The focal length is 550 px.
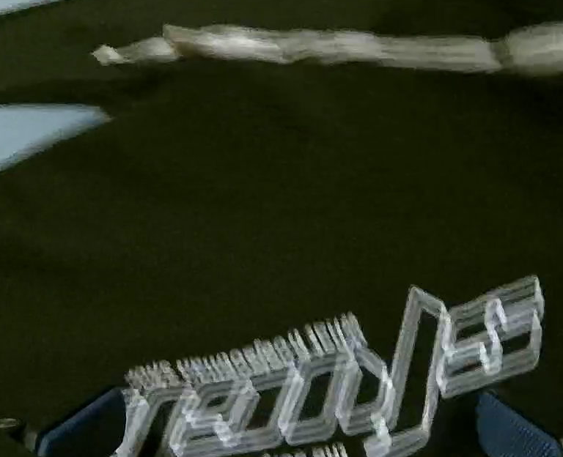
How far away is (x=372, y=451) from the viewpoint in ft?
0.462

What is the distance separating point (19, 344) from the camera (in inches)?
7.42

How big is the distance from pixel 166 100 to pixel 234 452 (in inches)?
7.43

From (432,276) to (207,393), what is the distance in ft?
0.273

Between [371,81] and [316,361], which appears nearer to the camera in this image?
[316,361]

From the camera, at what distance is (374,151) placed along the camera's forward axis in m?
0.230

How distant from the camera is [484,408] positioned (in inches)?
4.79

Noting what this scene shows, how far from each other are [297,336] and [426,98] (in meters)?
0.135

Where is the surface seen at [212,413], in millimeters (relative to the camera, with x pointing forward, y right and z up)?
(157, -21, -55)

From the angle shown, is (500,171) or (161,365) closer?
(161,365)

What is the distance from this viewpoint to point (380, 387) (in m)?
0.154

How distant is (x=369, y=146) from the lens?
23.2 cm

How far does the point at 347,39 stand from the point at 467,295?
0.612 feet

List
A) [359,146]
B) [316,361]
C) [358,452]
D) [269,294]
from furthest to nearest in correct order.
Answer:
1. [359,146]
2. [269,294]
3. [316,361]
4. [358,452]

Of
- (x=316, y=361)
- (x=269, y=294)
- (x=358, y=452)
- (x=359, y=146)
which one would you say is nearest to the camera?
(x=358, y=452)

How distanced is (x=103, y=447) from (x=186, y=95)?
0.203m

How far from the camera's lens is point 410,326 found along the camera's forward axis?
0.166 meters

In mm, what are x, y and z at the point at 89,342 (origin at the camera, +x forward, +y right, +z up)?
(184, -69, -40)

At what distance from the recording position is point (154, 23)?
40.0cm

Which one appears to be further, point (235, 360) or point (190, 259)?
point (190, 259)

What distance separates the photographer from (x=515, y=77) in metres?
0.229

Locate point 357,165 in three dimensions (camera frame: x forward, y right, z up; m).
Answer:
(0.225, 0.031, 0.026)

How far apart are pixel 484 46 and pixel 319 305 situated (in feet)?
0.590
